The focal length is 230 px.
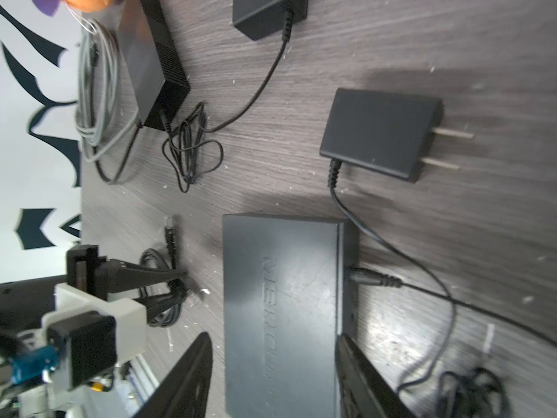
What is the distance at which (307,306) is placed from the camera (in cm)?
14.2

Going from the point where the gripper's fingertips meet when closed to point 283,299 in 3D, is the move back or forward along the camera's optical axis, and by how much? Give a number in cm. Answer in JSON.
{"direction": "forward", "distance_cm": 6.0}

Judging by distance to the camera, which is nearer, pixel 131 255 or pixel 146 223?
pixel 146 223

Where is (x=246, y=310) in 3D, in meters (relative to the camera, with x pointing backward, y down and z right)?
(-0.176, 0.072, -0.024)

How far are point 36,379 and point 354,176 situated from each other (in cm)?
21.9

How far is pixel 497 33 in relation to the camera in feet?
0.35

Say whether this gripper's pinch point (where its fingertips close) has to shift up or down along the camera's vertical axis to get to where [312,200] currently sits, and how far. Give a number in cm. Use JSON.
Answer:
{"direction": "up", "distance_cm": 5.7}

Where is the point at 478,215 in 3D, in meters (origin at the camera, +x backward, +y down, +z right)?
(-0.112, 0.003, 0.094)

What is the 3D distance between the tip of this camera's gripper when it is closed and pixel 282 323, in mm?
64

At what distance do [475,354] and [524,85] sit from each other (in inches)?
4.53

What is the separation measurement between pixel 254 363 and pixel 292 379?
3.6 cm

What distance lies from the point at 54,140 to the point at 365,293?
0.74m

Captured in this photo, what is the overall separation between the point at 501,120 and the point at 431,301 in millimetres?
87

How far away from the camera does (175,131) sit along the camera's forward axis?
10.15 inches

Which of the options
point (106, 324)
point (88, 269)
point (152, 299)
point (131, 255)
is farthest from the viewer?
point (131, 255)

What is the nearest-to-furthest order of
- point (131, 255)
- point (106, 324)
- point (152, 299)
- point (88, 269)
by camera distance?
point (106, 324) → point (88, 269) → point (152, 299) → point (131, 255)

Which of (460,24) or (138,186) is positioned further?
(138,186)

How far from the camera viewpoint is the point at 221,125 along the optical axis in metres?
0.21

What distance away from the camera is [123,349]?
0.479 feet

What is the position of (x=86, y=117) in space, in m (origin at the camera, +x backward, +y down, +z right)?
(-0.458, -0.170, -0.381)

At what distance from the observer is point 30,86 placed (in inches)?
19.61

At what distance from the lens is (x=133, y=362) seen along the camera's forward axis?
1.253ft

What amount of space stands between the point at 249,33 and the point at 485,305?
0.22 m

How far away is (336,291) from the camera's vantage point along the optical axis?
0.427 feet

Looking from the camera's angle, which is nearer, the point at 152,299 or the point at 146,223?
the point at 152,299

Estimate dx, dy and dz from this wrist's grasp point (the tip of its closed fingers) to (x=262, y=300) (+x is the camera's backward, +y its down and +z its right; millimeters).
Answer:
(-72, 10, -8)

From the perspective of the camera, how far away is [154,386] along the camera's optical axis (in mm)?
336
